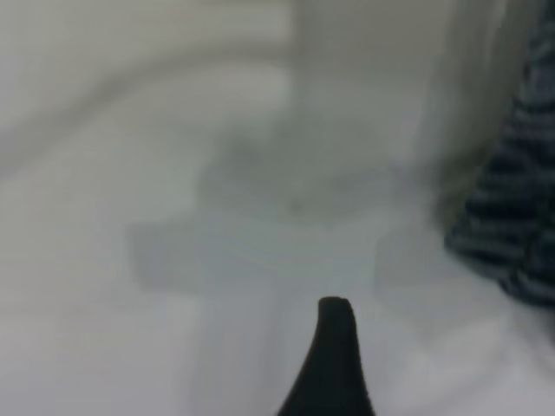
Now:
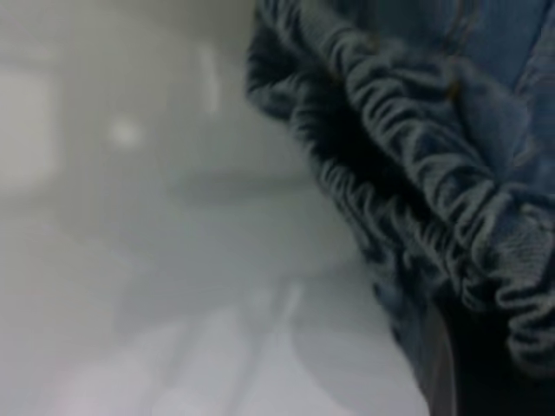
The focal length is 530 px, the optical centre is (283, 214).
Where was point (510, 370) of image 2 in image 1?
on the gripper
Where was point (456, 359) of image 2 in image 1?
on the gripper
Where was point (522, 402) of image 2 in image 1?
on the gripper
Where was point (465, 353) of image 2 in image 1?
on the gripper
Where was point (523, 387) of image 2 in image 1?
on the gripper
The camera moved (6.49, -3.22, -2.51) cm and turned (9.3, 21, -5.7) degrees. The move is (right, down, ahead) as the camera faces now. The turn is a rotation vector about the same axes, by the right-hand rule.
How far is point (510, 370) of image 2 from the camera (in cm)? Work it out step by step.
In image 1: it moves with the camera, so can't triangulate
Depth ≈ 9.8 cm
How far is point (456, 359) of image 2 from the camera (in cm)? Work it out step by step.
In image 1: it moves with the camera, so can't triangulate
Depth ≈ 9.9 cm
